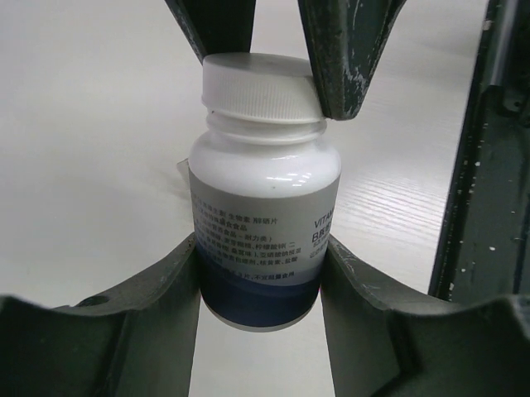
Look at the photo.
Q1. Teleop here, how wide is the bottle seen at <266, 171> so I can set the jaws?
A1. approximately 4.8 cm

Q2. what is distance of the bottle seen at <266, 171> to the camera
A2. approximately 9.2 cm

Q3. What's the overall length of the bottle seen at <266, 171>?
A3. approximately 9.5 cm

